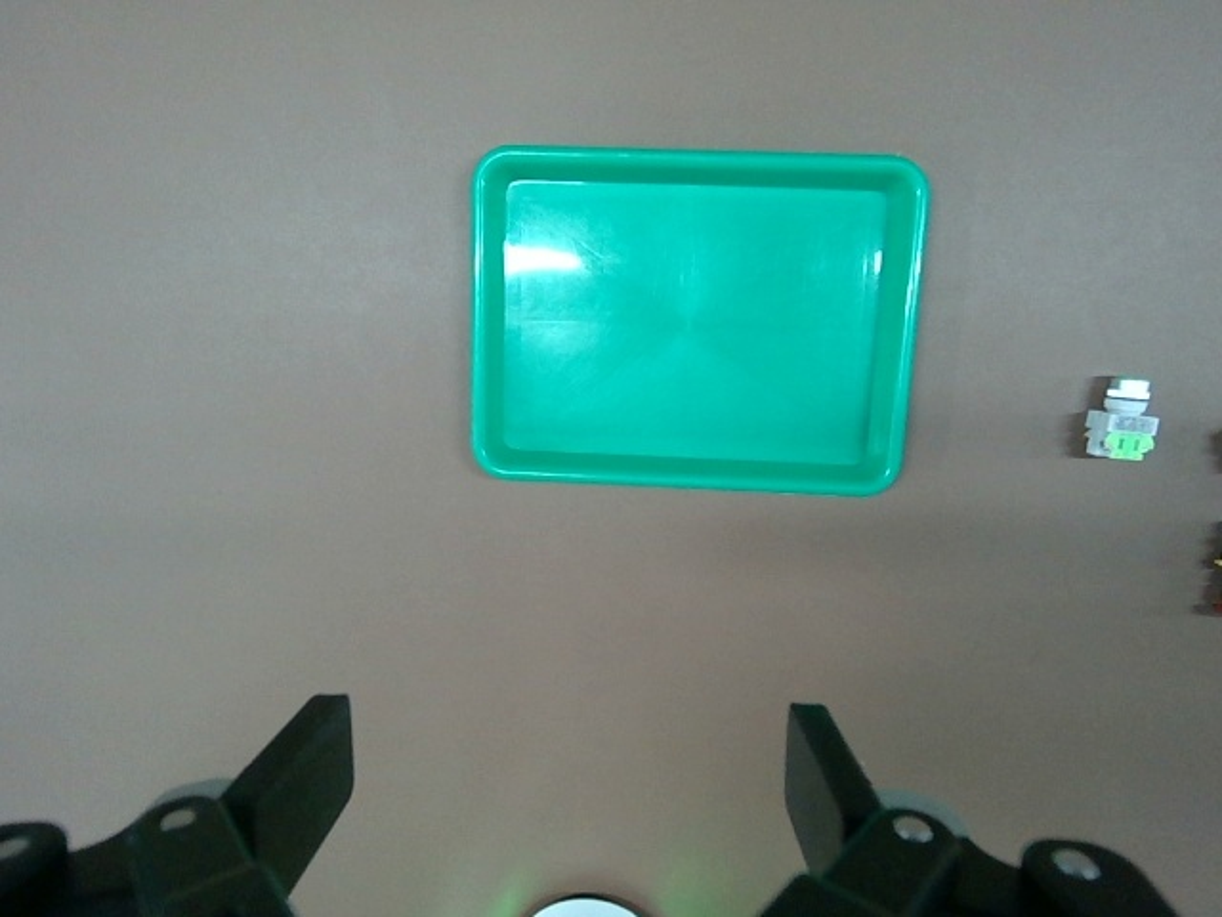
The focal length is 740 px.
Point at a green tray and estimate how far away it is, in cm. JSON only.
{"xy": [697, 316], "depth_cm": 58.4}
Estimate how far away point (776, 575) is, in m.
0.622
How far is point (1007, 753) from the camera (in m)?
0.643
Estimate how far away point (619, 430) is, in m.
0.605
